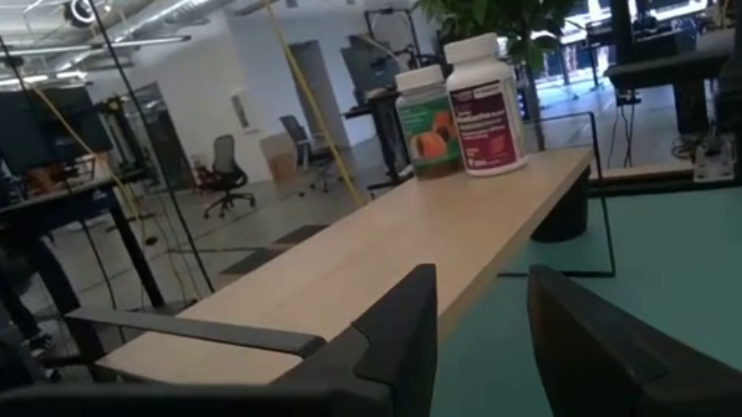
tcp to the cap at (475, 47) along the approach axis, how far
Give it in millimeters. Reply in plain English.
365mm more.

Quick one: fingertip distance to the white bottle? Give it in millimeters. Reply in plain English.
351mm, roughly.

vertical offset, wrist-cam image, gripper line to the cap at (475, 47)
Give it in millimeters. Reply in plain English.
Looks like 41mm up.

